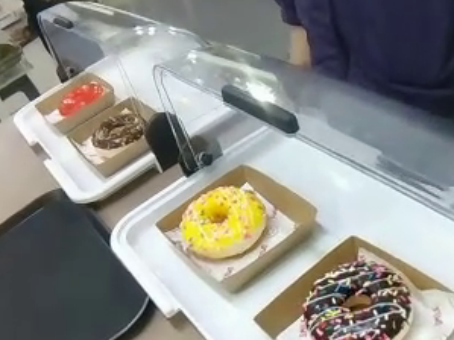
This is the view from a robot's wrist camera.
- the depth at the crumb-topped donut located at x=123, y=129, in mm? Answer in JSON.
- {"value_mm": 779}
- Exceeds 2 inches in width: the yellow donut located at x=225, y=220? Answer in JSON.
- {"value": true}
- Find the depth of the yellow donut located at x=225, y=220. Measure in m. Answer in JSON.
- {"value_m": 0.588}
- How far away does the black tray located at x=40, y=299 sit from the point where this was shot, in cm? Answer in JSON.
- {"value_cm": 62.2}
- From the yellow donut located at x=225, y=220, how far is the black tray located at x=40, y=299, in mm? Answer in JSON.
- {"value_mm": 254}
